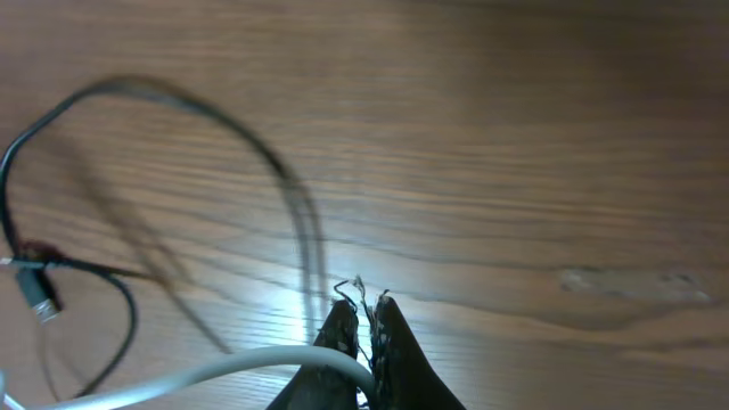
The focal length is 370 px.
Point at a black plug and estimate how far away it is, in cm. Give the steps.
Location: (34, 283)
Endpoints: (26, 268), (53, 316)
Size in the image = √((53 − 26)² + (316 − 268)²) = 55 px
Physical size ≈ 4.0 cm
Distance from the camera = focal length × physical size / size in the image = 370 × 4.0 / 55 = 26.9 cm
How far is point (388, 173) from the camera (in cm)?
22.4
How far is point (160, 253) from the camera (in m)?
0.252
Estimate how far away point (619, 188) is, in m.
0.208
